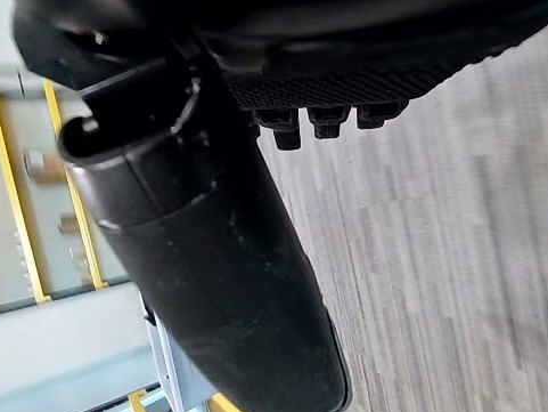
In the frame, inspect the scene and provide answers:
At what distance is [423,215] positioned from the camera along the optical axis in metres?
0.745

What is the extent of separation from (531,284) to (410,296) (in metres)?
0.273

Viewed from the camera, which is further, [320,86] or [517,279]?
[517,279]

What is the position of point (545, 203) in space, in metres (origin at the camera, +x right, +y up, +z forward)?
(0.444, 0.004, 0.545)

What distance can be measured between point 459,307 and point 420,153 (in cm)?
33.8

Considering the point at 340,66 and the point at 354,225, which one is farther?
the point at 354,225

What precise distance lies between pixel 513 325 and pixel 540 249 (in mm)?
159

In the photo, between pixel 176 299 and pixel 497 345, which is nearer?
pixel 176 299

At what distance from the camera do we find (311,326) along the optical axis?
2.65 inches

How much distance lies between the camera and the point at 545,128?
1.749 feet

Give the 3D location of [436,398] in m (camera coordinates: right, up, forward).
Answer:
(0.391, -0.462, 0.782)

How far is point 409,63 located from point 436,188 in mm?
721

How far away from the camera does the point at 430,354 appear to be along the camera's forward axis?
0.781 metres

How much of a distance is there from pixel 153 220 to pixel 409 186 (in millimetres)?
784

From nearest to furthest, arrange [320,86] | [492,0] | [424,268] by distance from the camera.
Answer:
[492,0]
[320,86]
[424,268]

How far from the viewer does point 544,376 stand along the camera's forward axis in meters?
0.574

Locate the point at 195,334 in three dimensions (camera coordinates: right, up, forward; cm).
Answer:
(-1.5, -2.4, 6.3)

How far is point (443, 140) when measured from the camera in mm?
682

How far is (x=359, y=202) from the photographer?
35.68 inches

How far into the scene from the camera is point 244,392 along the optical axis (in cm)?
7.0

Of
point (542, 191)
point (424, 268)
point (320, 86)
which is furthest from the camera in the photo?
point (424, 268)

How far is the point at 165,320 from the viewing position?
65 millimetres

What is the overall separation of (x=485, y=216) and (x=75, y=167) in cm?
71.9
